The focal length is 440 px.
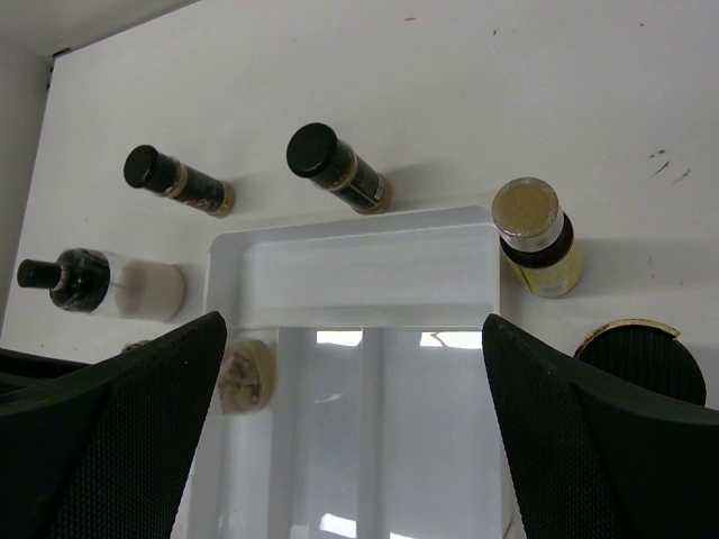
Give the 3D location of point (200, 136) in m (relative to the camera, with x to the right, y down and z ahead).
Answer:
(-0.198, -0.152, 0.515)

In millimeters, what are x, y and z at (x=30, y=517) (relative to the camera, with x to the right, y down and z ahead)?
(-53, 39, 69)

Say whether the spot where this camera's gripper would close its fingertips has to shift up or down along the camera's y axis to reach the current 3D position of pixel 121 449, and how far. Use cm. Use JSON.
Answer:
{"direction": "down", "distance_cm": 1.8}

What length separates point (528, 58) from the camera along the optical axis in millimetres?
357

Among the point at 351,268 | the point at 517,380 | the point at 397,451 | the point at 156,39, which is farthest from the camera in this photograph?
the point at 156,39

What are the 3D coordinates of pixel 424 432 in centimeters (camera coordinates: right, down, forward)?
(4.2, 12.8, 33.6)

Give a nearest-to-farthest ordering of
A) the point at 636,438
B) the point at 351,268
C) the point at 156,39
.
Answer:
the point at 636,438 → the point at 351,268 → the point at 156,39

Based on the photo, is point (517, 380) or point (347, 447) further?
point (347, 447)

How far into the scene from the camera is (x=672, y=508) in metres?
0.06

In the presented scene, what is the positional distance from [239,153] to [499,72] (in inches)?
10.95

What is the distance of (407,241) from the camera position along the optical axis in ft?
1.22

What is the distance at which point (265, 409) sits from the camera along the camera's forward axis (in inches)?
15.80

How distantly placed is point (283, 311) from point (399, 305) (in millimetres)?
117

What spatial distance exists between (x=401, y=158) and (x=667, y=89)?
20.3cm

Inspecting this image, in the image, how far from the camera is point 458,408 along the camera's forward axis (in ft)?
1.08

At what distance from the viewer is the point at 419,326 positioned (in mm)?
355

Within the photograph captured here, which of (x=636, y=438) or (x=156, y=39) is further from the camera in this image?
(x=156, y=39)

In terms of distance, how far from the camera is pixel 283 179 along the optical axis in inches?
17.61

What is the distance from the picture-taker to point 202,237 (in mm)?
482

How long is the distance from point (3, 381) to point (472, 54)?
394mm

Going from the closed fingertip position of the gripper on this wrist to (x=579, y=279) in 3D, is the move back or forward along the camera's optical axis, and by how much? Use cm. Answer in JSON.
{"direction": "forward", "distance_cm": 15.1}

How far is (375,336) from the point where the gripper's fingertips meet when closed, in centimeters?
22.4

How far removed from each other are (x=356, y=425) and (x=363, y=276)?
0.406 ft

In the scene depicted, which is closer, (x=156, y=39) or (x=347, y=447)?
(x=347, y=447)

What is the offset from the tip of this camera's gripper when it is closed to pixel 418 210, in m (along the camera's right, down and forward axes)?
(0.044, -0.062, 0.194)

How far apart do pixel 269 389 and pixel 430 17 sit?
1.199 ft

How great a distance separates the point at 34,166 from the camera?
727 mm
